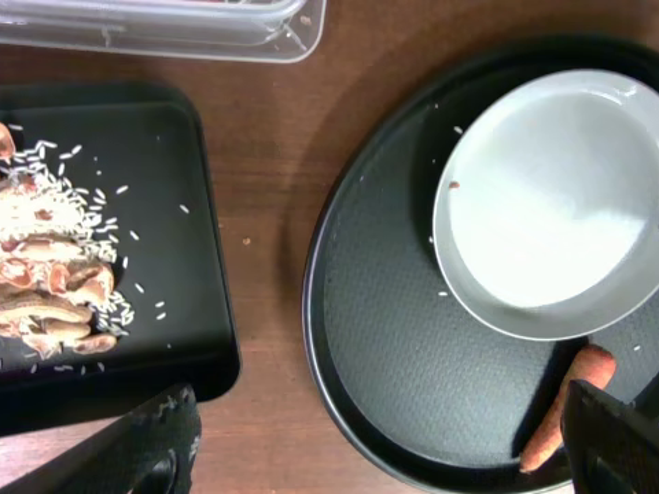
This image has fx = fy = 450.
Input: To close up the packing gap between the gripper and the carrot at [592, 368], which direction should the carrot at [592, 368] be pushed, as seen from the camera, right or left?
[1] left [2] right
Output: 1
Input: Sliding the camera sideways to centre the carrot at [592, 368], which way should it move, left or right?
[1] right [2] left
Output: 1
